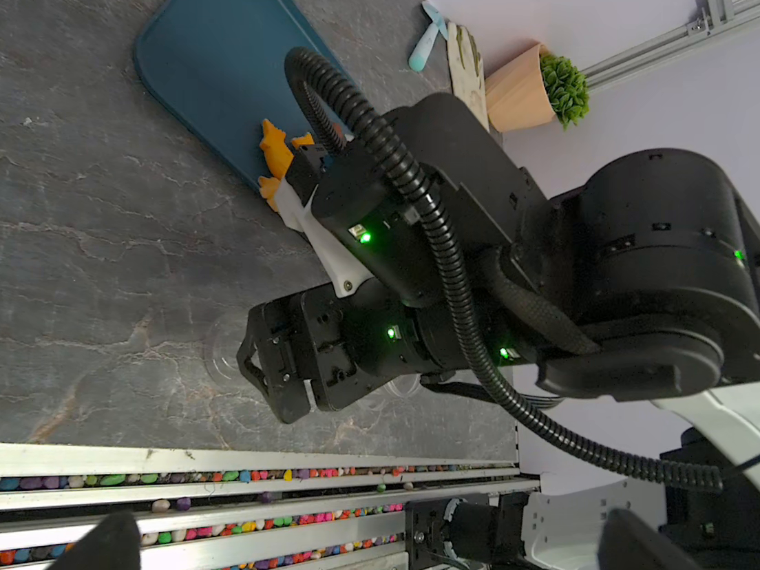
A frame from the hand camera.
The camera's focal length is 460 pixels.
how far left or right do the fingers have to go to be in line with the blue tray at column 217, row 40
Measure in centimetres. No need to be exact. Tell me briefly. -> Maybe 13 centimeters to the left.
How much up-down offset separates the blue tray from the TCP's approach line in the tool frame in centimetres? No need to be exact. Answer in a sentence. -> Move 8 centimeters up.
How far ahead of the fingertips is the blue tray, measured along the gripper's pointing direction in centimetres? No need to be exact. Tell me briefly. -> Approx. 42 centimeters.
